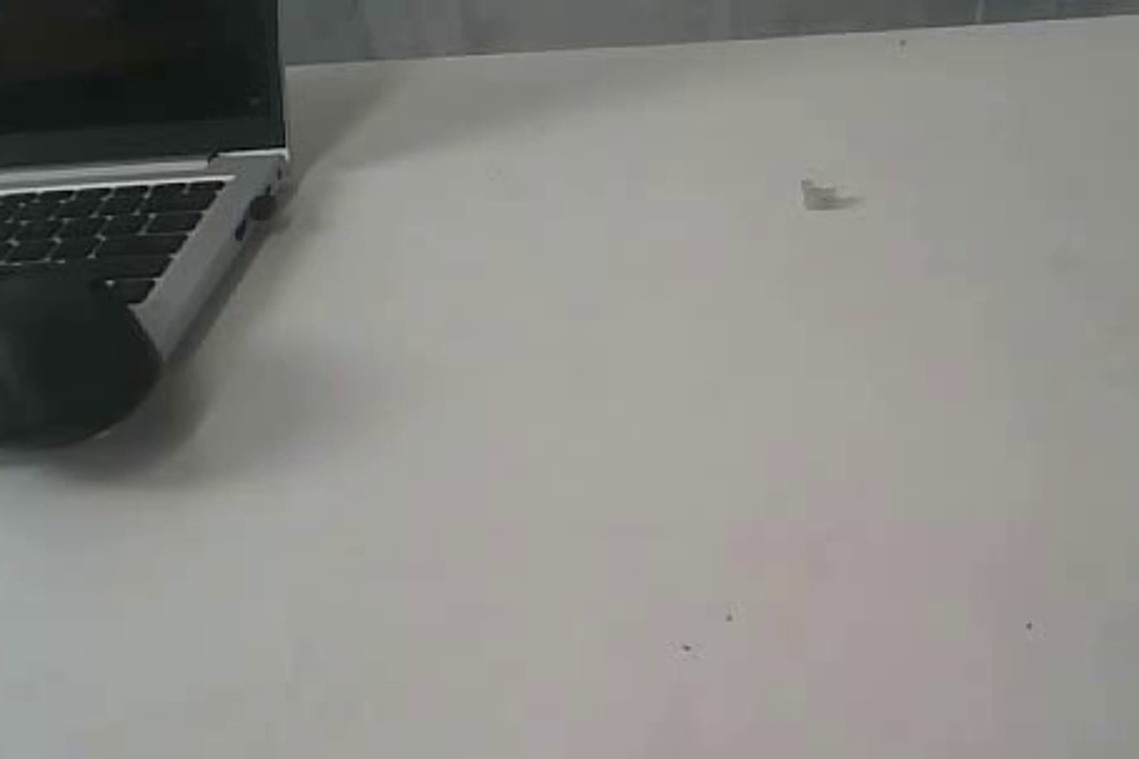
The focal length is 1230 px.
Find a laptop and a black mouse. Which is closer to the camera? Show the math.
Laptop: pixel (106, 136), depth ≈ 54.7 cm
Black mouse: pixel (43, 356), depth ≈ 38.1 cm
Depths: 38.1 < 54.7
Closer: black mouse
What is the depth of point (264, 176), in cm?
53.1
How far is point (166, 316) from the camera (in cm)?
44.6
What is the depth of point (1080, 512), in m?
0.358
